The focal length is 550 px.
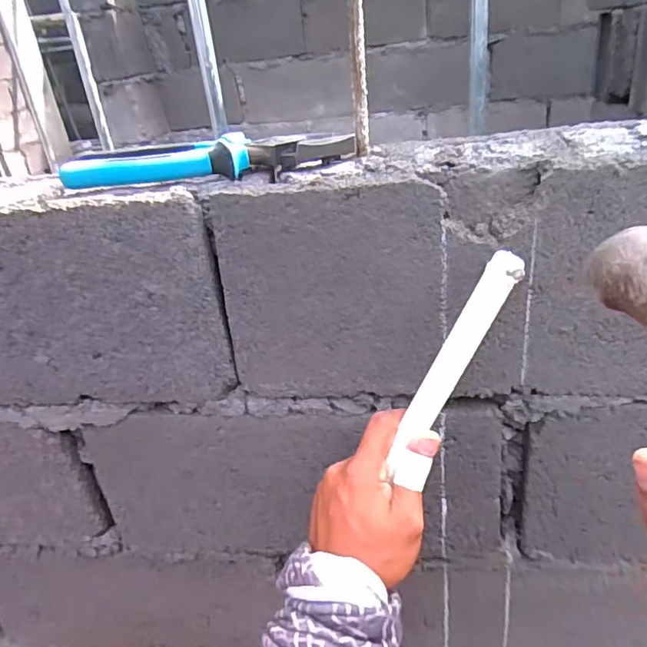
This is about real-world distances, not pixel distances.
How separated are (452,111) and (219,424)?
168.7 centimetres

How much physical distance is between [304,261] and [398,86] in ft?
5.653

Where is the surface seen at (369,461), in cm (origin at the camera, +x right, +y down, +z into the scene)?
(3.4, 10.0, 39.9)

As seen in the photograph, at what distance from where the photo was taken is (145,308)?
0.460 metres

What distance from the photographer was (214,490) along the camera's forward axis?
556 mm

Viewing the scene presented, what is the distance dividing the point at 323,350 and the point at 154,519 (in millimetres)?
293

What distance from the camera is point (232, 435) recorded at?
0.521 meters

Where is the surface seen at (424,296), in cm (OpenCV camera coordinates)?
(7.7, -2.1, 42.0)

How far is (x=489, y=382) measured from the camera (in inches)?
17.91

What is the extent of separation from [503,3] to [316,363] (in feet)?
5.590

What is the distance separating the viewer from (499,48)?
70.03 inches

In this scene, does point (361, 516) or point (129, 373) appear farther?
point (129, 373)

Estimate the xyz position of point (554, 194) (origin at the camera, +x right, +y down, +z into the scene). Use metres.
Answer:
(0.158, -0.088, 0.374)

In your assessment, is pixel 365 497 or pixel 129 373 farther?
pixel 129 373

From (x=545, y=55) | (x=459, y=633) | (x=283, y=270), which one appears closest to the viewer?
(x=283, y=270)

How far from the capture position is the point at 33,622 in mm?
720

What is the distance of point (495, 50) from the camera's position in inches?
70.24

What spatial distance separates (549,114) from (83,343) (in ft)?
5.999

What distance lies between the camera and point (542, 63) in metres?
1.783

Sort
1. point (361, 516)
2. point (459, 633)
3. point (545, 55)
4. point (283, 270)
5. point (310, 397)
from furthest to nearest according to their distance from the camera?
point (545, 55) > point (459, 633) > point (310, 397) > point (283, 270) > point (361, 516)

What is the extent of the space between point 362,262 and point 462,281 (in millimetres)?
77

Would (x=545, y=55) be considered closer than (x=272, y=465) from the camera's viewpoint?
No

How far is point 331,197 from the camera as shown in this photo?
15.50 inches
